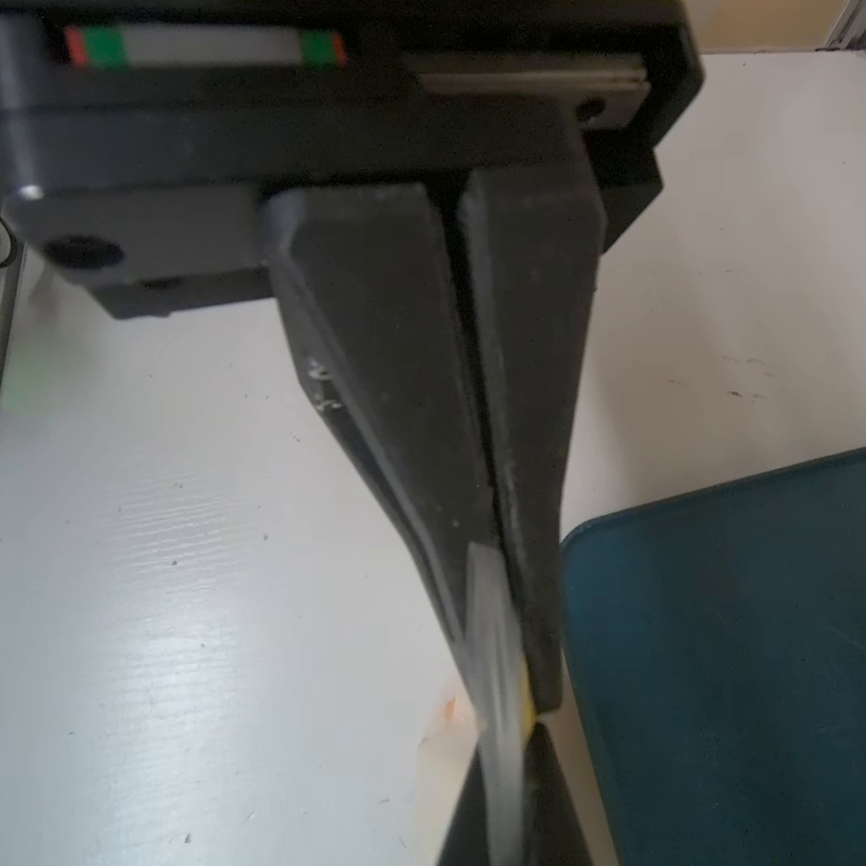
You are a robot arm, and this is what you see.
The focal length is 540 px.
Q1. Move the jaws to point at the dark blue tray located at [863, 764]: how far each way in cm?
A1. 17.7 to the right; 16.0 down

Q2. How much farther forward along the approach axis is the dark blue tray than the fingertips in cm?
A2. 11.4

